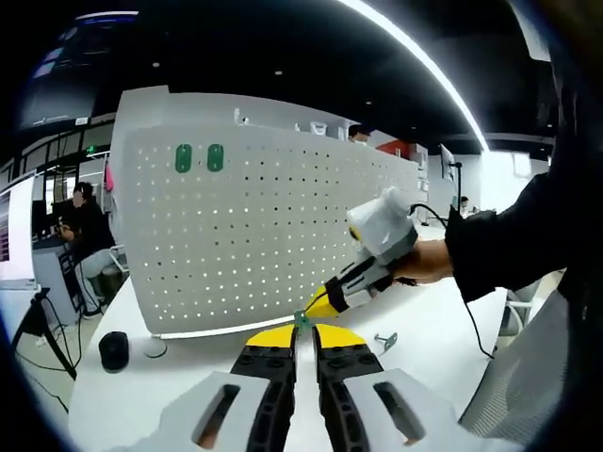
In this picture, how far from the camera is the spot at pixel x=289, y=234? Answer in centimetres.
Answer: The camera is 35.7 cm from the spot at pixel x=289, y=234.
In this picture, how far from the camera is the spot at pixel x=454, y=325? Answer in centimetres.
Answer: The camera is 31.1 cm from the spot at pixel x=454, y=325.
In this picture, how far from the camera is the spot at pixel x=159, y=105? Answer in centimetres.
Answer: The camera is 177.2 cm from the spot at pixel x=159, y=105.
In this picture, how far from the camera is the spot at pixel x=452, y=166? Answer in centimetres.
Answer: The camera is 164.5 cm from the spot at pixel x=452, y=166.
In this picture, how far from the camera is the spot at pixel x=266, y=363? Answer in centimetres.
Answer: The camera is 6.6 cm from the spot at pixel x=266, y=363.
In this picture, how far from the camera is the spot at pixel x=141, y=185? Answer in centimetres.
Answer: The camera is 22.4 cm from the spot at pixel x=141, y=185.
